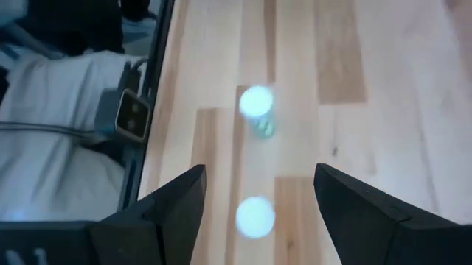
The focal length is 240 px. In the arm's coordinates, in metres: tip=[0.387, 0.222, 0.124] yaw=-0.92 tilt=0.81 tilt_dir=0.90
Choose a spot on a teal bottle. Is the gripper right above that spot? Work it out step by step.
Teal bottle: pixel (257, 109)
Where the gripper would land: (284, 205)
Error right in the image ~ -0.011 m
Error up in the image ~ 0.065 m
Image right, in the arm's axes = (cos(yaw), sin(yaw)) = (cos(-0.92), sin(-0.92)) = (0.606, -0.796)
Image up, in the arm's axes = (-sin(yaw), cos(yaw)) = (0.796, 0.606)
Move = error right * image right + error up * image up = -0.011 * (0.606, -0.796) + 0.065 * (0.796, 0.606) = (0.045, 0.048) m
Goal = tip + move = (0.387, 0.222) + (0.045, 0.048) = (0.432, 0.270) m
Length of the move = sqrt(0.045**2 + 0.048**2) = 0.066 m
Lined up (within 0.02 m)? 0.066 >= 0.02, so no
